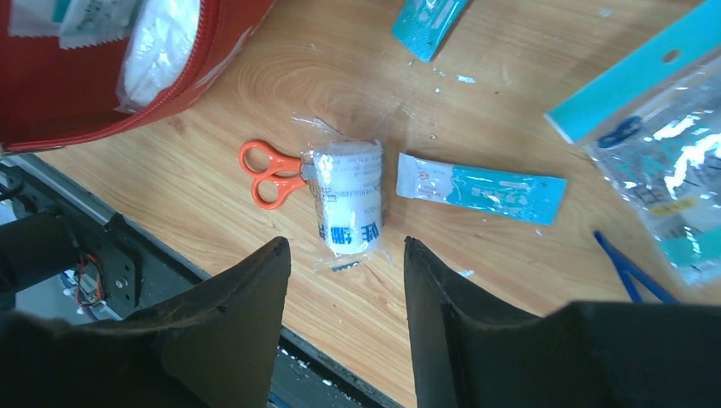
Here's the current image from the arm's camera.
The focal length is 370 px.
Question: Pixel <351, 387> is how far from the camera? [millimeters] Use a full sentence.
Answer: The z-distance from the camera to pixel <351, 387> is 275 millimetres.

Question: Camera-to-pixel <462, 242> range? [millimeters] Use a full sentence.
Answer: In this image, the depth of pixel <462, 242> is roughly 190 millimetres.

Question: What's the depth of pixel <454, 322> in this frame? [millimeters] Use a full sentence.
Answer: The camera is separated from pixel <454, 322> by 63 millimetres.

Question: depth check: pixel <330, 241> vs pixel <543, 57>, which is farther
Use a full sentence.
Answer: In this photo, of pixel <330, 241> and pixel <543, 57>, the more distant one is pixel <330, 241>.

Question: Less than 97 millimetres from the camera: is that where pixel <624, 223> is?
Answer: No

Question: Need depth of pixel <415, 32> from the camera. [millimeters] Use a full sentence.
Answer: The camera is separated from pixel <415, 32> by 162 millimetres.

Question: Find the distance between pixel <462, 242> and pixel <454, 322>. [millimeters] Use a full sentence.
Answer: The segment joining pixel <462, 242> and pixel <454, 322> has a length of 133 millimetres.

